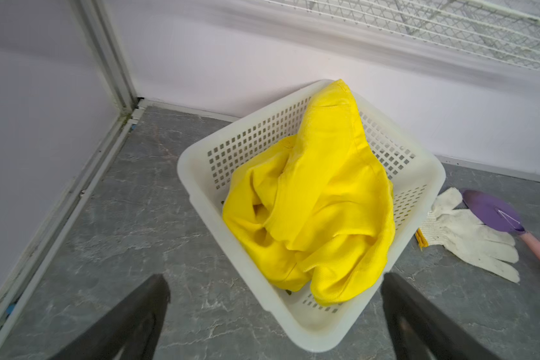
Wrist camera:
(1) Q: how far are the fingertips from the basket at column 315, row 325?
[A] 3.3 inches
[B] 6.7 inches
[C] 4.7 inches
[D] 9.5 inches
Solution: B
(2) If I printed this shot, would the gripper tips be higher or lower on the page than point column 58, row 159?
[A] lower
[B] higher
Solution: A
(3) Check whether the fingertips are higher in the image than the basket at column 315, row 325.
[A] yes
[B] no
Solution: A
